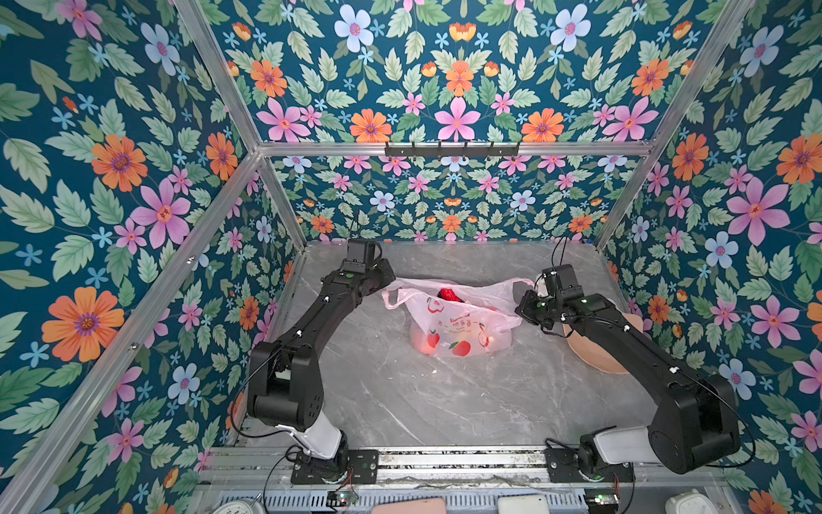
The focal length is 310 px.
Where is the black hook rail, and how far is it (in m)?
(439, 151), 0.939 m
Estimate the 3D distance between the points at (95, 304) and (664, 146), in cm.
137.7
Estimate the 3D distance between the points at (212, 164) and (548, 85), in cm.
88.9
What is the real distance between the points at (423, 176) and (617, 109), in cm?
59.0
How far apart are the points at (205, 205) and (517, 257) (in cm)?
98.1
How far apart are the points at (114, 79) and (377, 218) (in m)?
0.729
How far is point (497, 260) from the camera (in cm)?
118.3
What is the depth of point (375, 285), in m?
0.811
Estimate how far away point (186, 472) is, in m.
0.713
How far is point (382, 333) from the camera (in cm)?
99.0
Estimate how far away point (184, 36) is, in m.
0.705
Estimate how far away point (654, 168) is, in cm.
97.8
